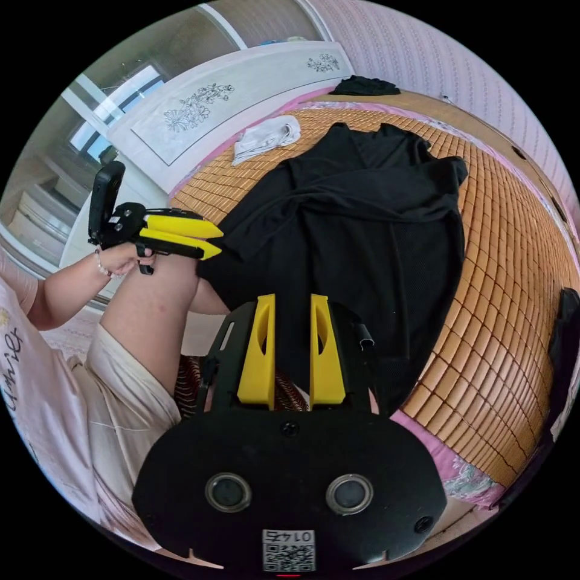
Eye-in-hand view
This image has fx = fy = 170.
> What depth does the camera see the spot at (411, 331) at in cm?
18.1cm.
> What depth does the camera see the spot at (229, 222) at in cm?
34.9cm.
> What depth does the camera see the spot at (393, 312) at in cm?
19.6cm.
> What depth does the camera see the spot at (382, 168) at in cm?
27.3cm.
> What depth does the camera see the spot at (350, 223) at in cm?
25.4cm.
